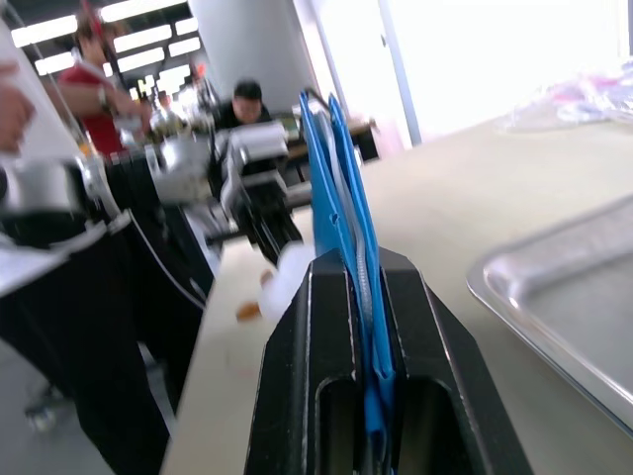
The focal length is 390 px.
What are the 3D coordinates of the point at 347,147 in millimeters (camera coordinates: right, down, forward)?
(9, -23, 104)

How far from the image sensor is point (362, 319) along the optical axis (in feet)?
0.219

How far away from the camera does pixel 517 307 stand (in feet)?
0.777

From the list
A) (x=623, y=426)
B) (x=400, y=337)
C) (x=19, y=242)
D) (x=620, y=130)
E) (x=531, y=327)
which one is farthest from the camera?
(x=620, y=130)

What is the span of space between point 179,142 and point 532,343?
325mm

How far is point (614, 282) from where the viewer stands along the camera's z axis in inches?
9.21

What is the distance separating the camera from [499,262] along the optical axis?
0.270 m

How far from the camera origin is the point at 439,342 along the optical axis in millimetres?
62

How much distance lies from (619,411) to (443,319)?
0.491 ft

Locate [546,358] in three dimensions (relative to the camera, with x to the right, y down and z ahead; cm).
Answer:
(11.8, 6.4, 19.2)

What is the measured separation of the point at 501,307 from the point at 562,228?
93 millimetres

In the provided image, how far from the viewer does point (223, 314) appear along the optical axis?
1.277 ft

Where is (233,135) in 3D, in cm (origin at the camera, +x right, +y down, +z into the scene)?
(-6.9, -8.4, 33.2)

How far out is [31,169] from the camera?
335 mm

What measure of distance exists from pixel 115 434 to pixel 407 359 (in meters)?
0.975

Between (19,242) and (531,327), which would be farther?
(19,242)

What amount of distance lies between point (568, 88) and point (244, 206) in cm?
57.9

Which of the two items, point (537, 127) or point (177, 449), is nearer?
point (177, 449)

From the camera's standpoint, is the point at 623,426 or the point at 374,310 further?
the point at 623,426

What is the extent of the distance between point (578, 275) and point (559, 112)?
0.439 meters

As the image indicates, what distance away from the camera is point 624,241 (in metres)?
0.260

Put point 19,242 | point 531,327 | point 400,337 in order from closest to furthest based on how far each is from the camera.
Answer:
point 400,337, point 531,327, point 19,242

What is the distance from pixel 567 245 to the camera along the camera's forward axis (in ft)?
0.876
